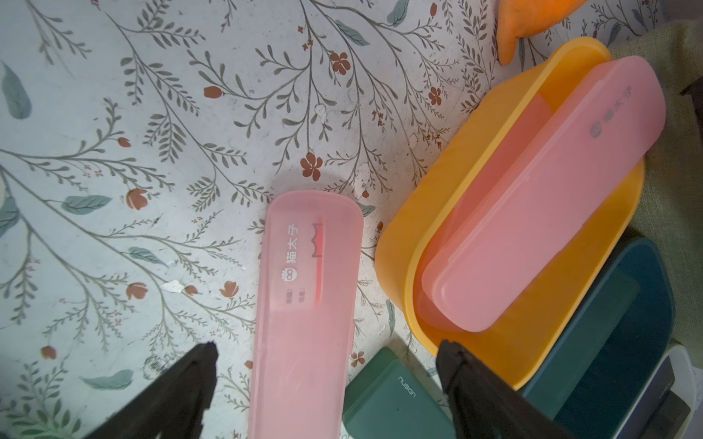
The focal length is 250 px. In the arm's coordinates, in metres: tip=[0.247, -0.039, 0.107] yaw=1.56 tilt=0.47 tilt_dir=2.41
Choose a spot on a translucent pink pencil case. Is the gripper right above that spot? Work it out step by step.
Translucent pink pencil case: pixel (311, 252)
Going straight down, the gripper lands at: (297, 279)
Error right in the image ≈ 0.010 m
Error up in the image ≈ 0.018 m
Image right, in the arm's axes = (cos(yaw), sin(yaw)) = (cos(1.56), sin(1.56)) = (0.011, 1.000)
Image up, in the arm's axes = (-sin(yaw), cos(yaw)) = (-1.000, 0.011)
Move = error right × image right + error up × image up = 0.010 × (0.011, 1.000) + 0.018 × (-1.000, 0.011) = (-0.018, 0.010) m
New position = tip + move = (0.247, -0.039) + (-0.018, 0.010) = (0.229, -0.029) m
Distance to move = √((-0.018)² + 0.010²) = 0.021 m
Lined up (within 0.02 m)? 0.021 ≥ 0.02, so no
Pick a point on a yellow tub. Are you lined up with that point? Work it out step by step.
Yellow tub: pixel (513, 346)
Going straight down, the gripper lands at: (297, 279)
Error right in the image ≈ 0.175 m
Error up in the image ≈ -0.064 m
Image right, in the arm's axes = (cos(yaw), sin(yaw)) = (cos(1.56), sin(1.56)) = (0.011, 1.000)
Image up, in the arm's axes = (-sin(yaw), cos(yaw)) = (-1.000, 0.011)
Move = error right × image right + error up × image up = 0.175 × (0.011, 1.000) + (-0.064) × (-1.000, 0.011) = (0.066, 0.174) m
New position = tip + move = (0.247, -0.039) + (0.066, 0.174) = (0.313, 0.135) m
Distance to move = √(0.066² + 0.174²) = 0.186 m
Lined up (within 0.02 m)? 0.186 ≥ 0.02, so no
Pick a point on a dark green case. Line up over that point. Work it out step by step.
Dark green case: pixel (391, 409)
Going straight down, the gripper lands at: (297, 279)
Error right in the image ≈ 0.075 m
Error up in the image ≈ -0.111 m
Image right, in the arm's axes = (cos(yaw), sin(yaw)) = (cos(1.56), sin(1.56)) = (0.011, 1.000)
Image up, in the arm's axes = (-sin(yaw), cos(yaw)) = (-1.000, 0.011)
Move = error right × image right + error up × image up = 0.075 × (0.011, 1.000) + (-0.111) × (-1.000, 0.011) = (0.112, 0.074) m
New position = tip + move = (0.247, -0.039) + (0.112, 0.074) = (0.359, 0.035) m
Distance to move = √(0.112² + 0.074²) = 0.134 m
Already lined up (within 0.02 m)? 0.134 ≥ 0.02, so no
